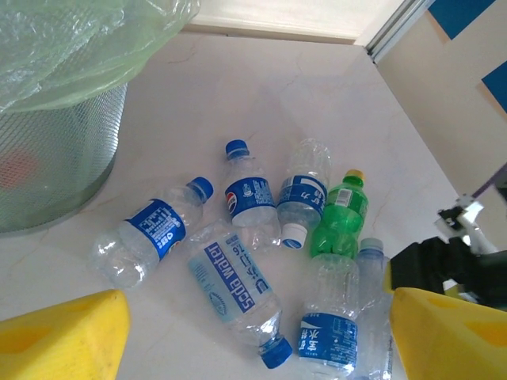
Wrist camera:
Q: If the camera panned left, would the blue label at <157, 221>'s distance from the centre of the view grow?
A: no
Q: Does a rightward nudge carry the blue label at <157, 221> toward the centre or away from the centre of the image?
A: toward the centre
